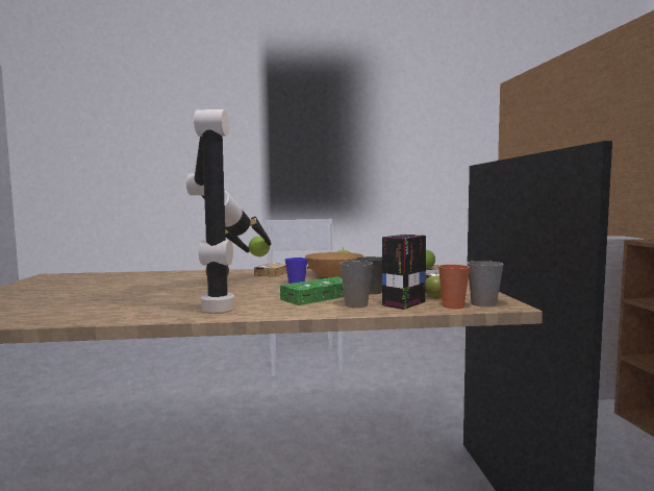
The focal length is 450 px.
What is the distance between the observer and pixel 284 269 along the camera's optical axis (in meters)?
1.518

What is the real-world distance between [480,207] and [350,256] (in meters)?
0.497

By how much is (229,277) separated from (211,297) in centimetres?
45.7

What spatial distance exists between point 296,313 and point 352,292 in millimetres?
137

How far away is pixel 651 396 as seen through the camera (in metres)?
2.021

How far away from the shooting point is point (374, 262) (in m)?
1.152

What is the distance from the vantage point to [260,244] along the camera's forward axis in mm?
1384

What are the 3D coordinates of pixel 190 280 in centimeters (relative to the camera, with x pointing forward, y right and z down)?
(140.4, -42.5, 11.1)

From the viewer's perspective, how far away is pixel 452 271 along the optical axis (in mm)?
994

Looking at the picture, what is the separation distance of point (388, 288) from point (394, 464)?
956mm

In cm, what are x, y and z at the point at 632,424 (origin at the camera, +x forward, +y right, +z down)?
(191.2, 132.0, 77.5)

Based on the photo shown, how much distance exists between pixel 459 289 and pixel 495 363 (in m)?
0.623

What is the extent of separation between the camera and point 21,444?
1.843 m

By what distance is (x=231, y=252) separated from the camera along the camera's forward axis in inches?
40.48

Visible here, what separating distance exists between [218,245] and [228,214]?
0.231 metres

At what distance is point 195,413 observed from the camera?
2.086 metres

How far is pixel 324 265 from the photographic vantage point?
1372 millimetres

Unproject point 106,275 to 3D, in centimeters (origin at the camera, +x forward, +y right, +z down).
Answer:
(151.9, -73.8, 10.3)
